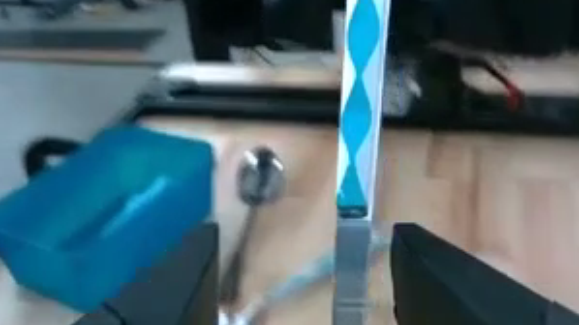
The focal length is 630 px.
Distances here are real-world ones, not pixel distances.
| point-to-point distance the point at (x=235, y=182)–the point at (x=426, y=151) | 20 cm |
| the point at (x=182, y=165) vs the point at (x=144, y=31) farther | The point at (x=144, y=31) |
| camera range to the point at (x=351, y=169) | 10 cm |
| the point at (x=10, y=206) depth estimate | 52 cm |
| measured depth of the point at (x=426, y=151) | 66 cm |
